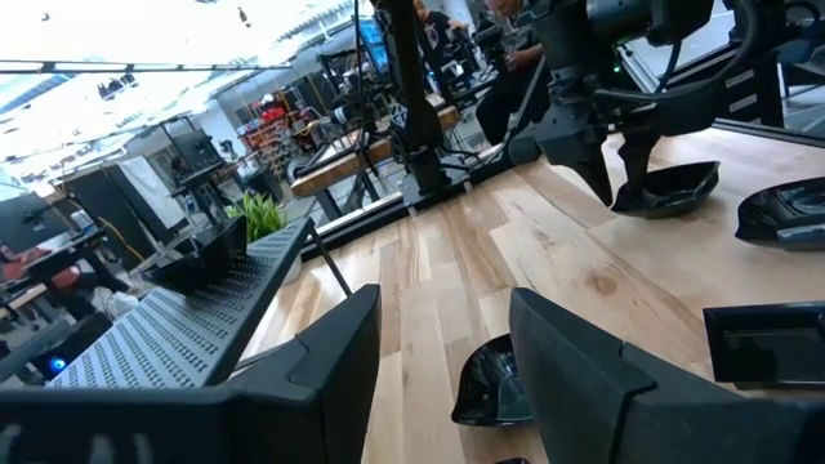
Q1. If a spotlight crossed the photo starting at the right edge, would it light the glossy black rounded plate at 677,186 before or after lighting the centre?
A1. before

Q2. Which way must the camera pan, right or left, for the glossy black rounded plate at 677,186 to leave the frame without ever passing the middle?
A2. left

